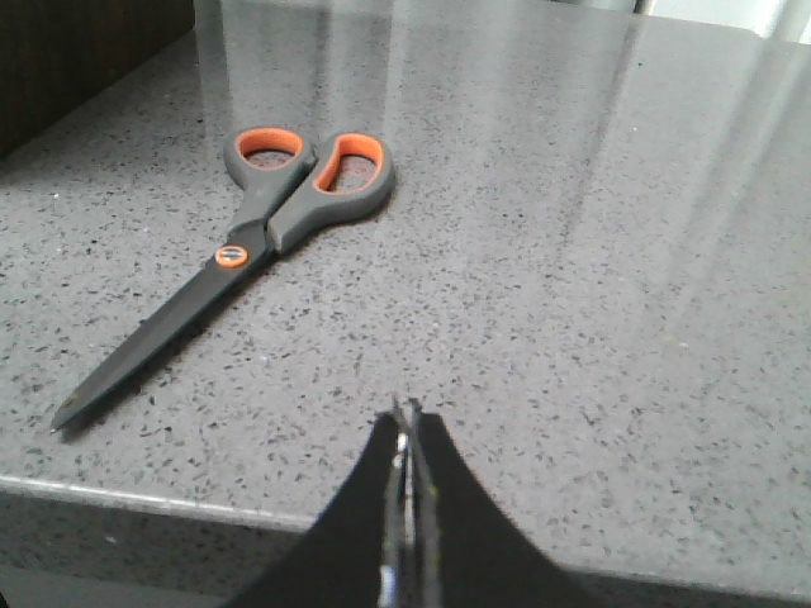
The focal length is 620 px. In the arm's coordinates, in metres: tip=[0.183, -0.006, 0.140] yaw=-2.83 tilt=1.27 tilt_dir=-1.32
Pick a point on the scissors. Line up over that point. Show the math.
Scissors: at (265, 228)
Going straight down, the gripper lands at: (384, 585)
Error right in the picture ~ -0.051 m
Error up in the picture ~ 0.138 m
Picture right, in the arm's axes = (cos(yaw), sin(yaw)) = (cos(-2.83), sin(-2.83)) = (-0.952, -0.307)
Picture up, in the arm's axes = (-sin(yaw), cos(yaw)) = (0.307, -0.952)
Move = error right * picture right + error up * picture up = -0.051 * (-0.952, -0.307) + 0.138 * (0.307, -0.952) = (0.091, -0.116) m
New position = tip + move = (0.183, -0.006) + (0.091, -0.116) = (0.274, -0.122) m
Distance to move = sqrt(0.091**2 + (-0.116)**2) = 0.147 m
Lined up already (within 0.02 m)? 0.147 >= 0.02, so no
